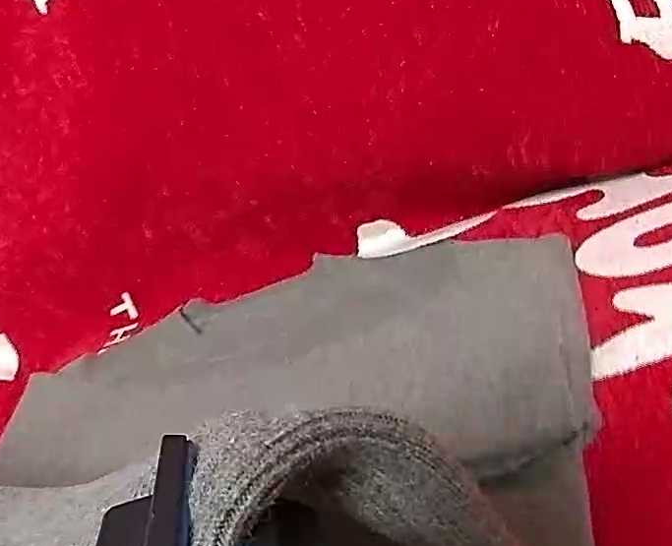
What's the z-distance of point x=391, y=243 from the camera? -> ~480 millimeters
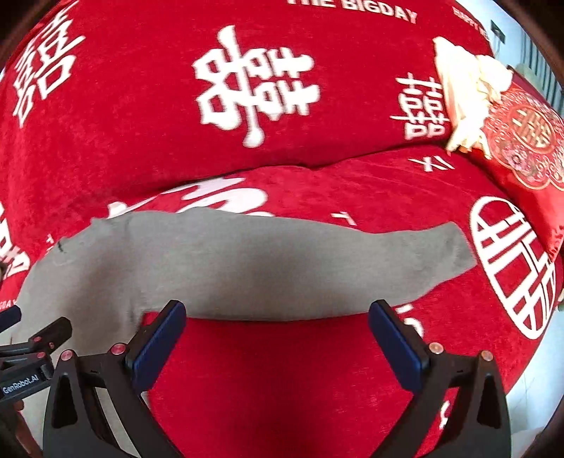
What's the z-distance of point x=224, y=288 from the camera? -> ~202 millimeters
